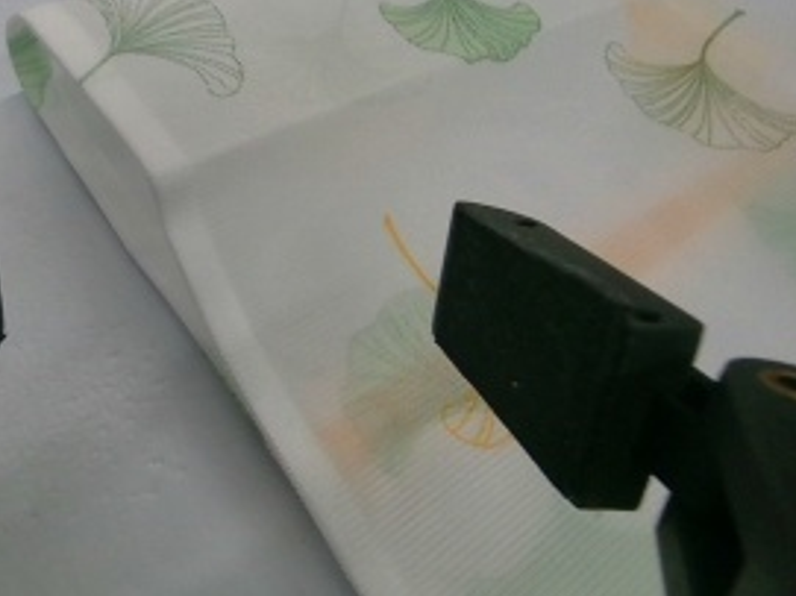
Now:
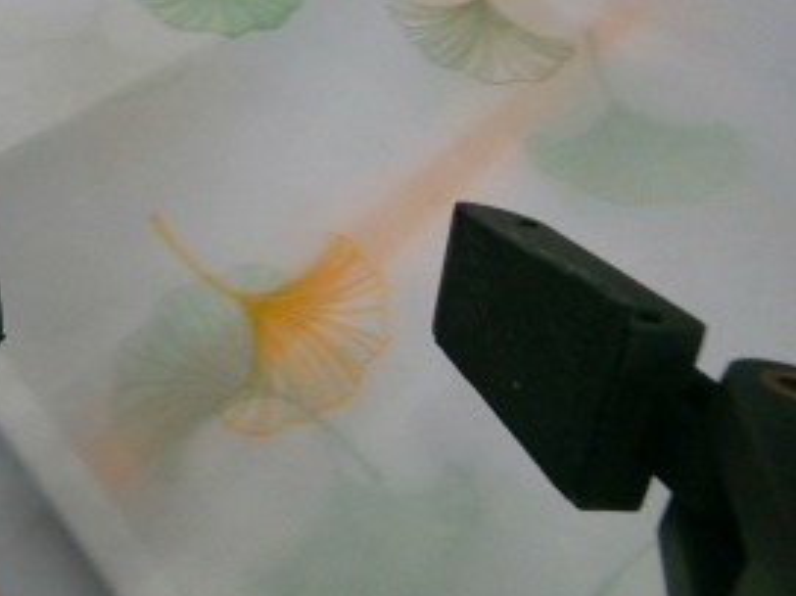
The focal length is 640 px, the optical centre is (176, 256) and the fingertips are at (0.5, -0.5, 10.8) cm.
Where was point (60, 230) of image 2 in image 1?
[304, 219]
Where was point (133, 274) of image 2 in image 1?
[367, 271]
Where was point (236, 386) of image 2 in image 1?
[459, 395]
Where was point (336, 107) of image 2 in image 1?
[558, 145]
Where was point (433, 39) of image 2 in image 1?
[650, 96]
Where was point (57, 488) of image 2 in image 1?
[295, 462]
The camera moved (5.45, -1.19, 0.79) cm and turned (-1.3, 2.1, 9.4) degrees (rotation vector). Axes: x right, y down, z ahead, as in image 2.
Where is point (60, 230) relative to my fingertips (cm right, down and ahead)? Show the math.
Same point in image 1: (304, 219)
Lens distortion: small
Without the rotation = (304, 219) rotated by (1.3, -2.1, -9.4) degrees = (271, 186)
Parallax in x = 271 - 60 = 211 px
Pixels from centre = 271 - 176 = 95 px
Depth = (focal length * move right - pixels from centre * move ahead) / parallax = (640 * 5.45 - 95 * 0.79) / 211 = (3488 - 75.05) / 211 = 3412.95 / 211 = 16.2 cm
Right of the camera = (x - centre x) * depth / focal length = (60 - 176) * 16.2 / 640 = -2.9 cm
Down from the camera = (y - centre y) * depth / focal length = (230 - 256) * 16.2 / 640 = -0.7 cm
Offset = (right, down, depth) - fingertips = (-2.9, -0.7, 16.2) - (0.5, -0.5, 10.8) = (-3.4, -0.2, 5.4) cm
Is that point where the fingertips would close? no
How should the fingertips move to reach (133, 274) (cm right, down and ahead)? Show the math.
Same point in image 1: (367, 271)
Lens distortion: small
Without the rotation = (367, 271) rotated by (1.3, -2.1, -9.4) degrees = (341, 227)
Parallax in x = 341 - 133 = 208 px
Pixels from centre = 341 - 176 = 165 px
Depth = (focal length * move right - pixels from centre * move ahead) / parallax = (640 * 5.45 - 165 * 0.79) / 208 = (3488 - 130.35) / 208 = 3357.65 / 208 = 16.1 cm
Right of the camera = (x - centre x) * depth / focal length = (133 - 176) * 16.1 / 640 = -1.1 cm
Down from the camera = (y - centre y) * depth / focal length = (274 - 256) * 16.1 / 640 = 0.5 cm
Offset = (right, down, depth) - fingertips = (-1.1, 0.5, 16.1) - (0.5, -0.5, 10.8) = (-1.6, 1.0, 5.3) cm
Is that point where the fingertips would close? no
